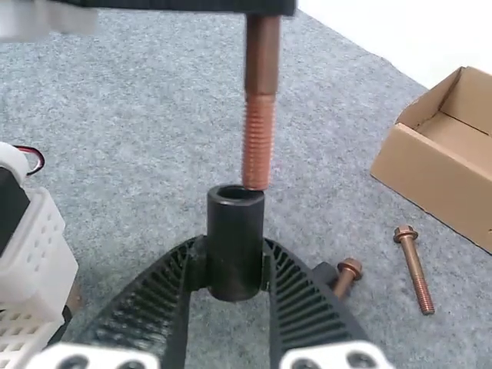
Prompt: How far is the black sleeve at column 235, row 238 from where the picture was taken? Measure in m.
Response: Close to 0.115 meters.

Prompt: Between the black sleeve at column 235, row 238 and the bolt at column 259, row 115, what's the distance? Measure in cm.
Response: Estimated: 4.1 centimeters.

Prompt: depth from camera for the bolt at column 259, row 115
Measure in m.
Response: Depth: 0.113 meters.

